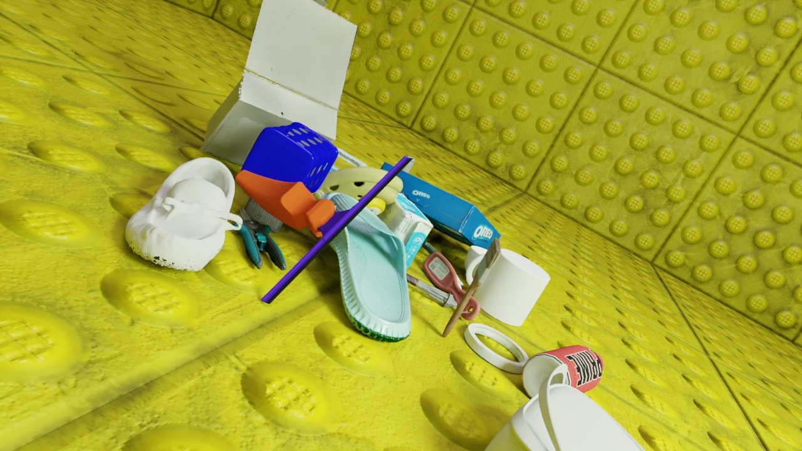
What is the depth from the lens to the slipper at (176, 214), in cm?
64.0
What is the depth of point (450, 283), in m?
0.86
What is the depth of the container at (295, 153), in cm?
79.0
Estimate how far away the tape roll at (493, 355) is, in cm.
76.6
